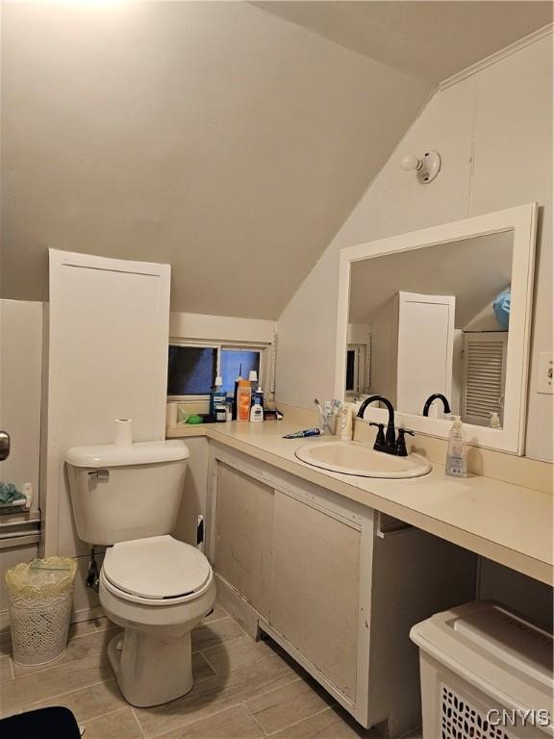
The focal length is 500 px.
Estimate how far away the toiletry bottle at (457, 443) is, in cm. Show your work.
Opposite edges: (456, 416), (455, 477)
Real size parallel to the image plane ≈ 19.5 cm
Size in pixels = √((456 - 455)² + (477 - 416)²) = 61 px
Depth = focal length × real size / size in pixels = 500 × 19.5 / 61 = 159.8 cm
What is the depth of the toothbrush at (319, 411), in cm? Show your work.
Opposite edges: (315, 398), (323, 429)
Real size parallel to the image plane ≈ 14.7 cm
Size in pixels = √((323 - 315)² + (429 - 398)²) = 32 px
Depth = focal length × real size / size in pixels = 500 × 14.7 / 32 = 229.7 cm
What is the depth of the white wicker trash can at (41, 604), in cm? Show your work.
Opposite edges: (40, 558), (39, 665)
Real size parallel to the image plane ≈ 38.9 cm
Size in pixels = √((40 - 39)² + (665 - 558)²) = 107 px
Depth = focal length × real size / size in pixels = 500 × 38.9 / 107 = 181.8 cm
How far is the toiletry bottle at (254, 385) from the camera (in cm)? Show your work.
Opposite edges: (251, 370), (252, 398)
Real size parallel to the image plane ≈ 14.8 cm
Size in pixels = √((252 - 251)² + (398 - 370)²) = 28 px
Depth = focal length × real size / size in pixels = 500 × 14.8 / 28 = 264.3 cm
